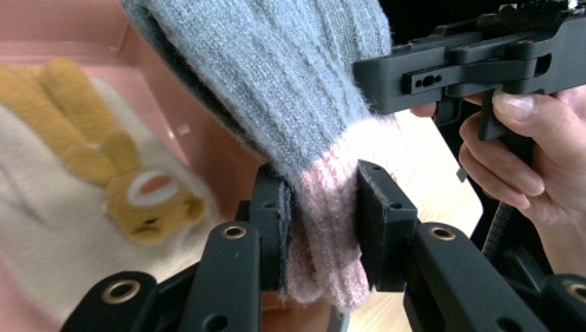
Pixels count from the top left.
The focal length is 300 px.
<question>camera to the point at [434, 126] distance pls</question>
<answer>Its depth is about 0.618 m.</answer>
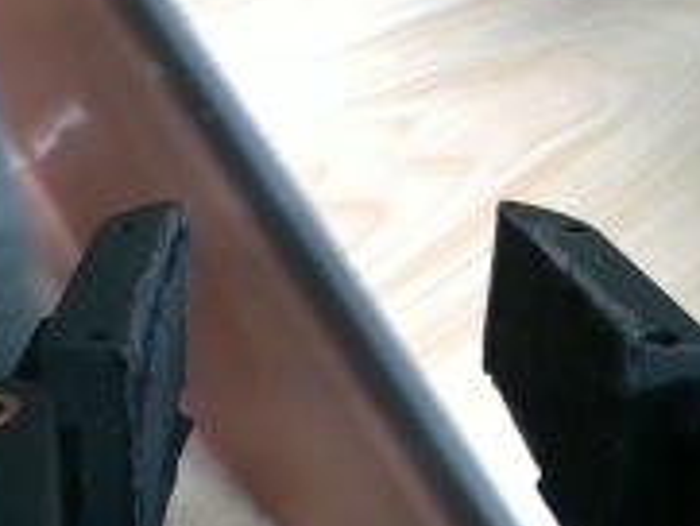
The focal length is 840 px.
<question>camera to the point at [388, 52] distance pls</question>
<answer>Its depth is about 0.284 m.</answer>
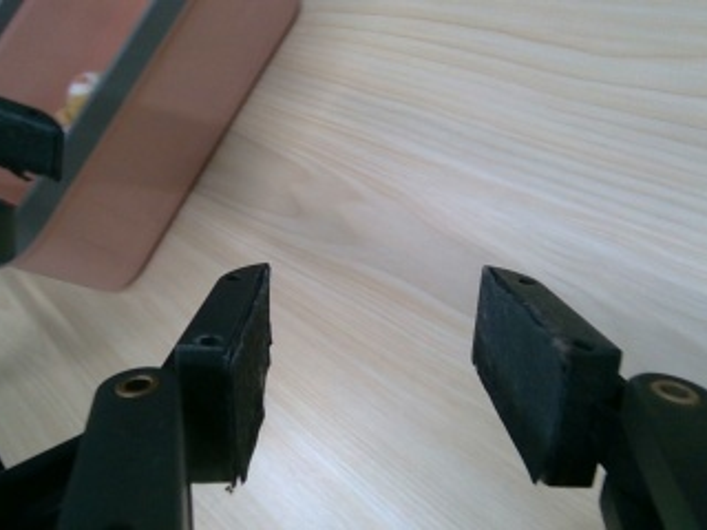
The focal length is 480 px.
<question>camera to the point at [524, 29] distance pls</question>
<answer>Its depth is about 0.247 m.</answer>
